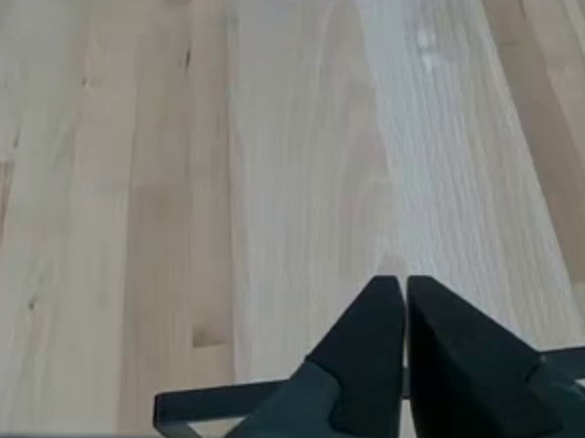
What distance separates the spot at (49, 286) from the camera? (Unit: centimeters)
The spot at (49, 286) sits about 46.4 centimeters away.

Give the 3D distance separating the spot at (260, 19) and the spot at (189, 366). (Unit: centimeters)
Close to 26.8 centimeters.

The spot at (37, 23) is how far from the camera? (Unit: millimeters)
Close to 606 millimeters.

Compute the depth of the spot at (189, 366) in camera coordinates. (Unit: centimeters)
I'd say 42.0 centimeters.

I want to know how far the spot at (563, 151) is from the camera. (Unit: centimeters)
Somewhere near 46.2 centimeters.

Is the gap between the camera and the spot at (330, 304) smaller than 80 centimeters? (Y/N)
Y

